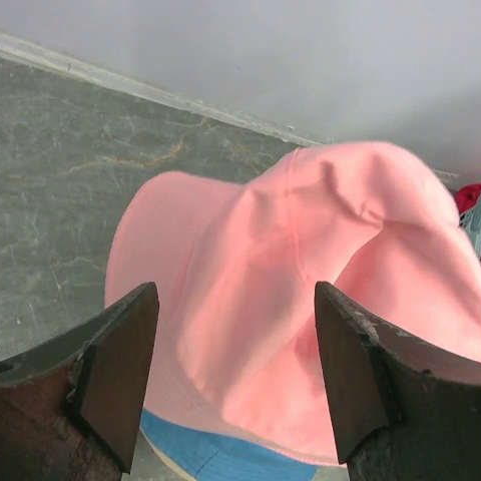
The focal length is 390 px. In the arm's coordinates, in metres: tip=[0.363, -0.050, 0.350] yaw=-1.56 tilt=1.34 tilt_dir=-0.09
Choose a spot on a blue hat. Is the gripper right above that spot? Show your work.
Blue hat: pixel (208, 456)
Where the gripper would land: (190, 322)
Error right in the image ≈ 0.065 m
Error up in the image ≈ -0.070 m
Image right, in the arm's axes = (cos(yaw), sin(yaw)) = (cos(-1.56), sin(-1.56)) = (0.011, -1.000)
Image up, in the arm's axes = (-sin(yaw), cos(yaw)) = (1.000, 0.011)
Move = error right × image right + error up × image up = 0.065 × (0.011, -1.000) + (-0.070) × (1.000, 0.011) = (-0.069, -0.066) m
Goal = tip + move = (0.363, -0.050) + (-0.069, -0.066) = (0.294, -0.116) m
Distance to move = √((-0.069)² + (-0.066)²) = 0.095 m
Lined up (within 0.02 m)? 0.095 ≥ 0.02, so no
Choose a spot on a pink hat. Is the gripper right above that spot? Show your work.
Pink hat: pixel (358, 217)
Where the gripper would land: (190, 322)
Error right in the image ≈ 0.054 m
Error up in the image ≈ 0.036 m
Image right, in the arm's axes = (cos(yaw), sin(yaw)) = (cos(-1.56), sin(-1.56)) = (0.011, -1.000)
Image up, in the arm's axes = (-sin(yaw), cos(yaw)) = (1.000, 0.011)
Move = error right × image right + error up × image up = 0.054 × (0.011, -1.000) + 0.036 × (1.000, 0.011) = (0.037, -0.054) m
Goal = tip + move = (0.363, -0.050) + (0.037, -0.054) = (0.400, -0.104) m
Distance to move = √(0.037² + (-0.054)²) = 0.065 m
Lined up (within 0.02 m)? 0.065 ≥ 0.02, so no
